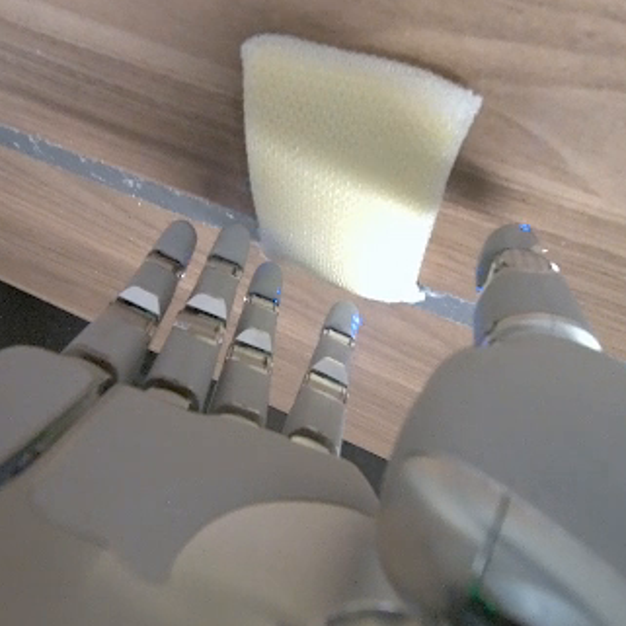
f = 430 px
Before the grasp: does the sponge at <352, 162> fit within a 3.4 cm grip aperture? No
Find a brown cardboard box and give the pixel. I'd need a view that shows the brown cardboard box, and this one doesn't.
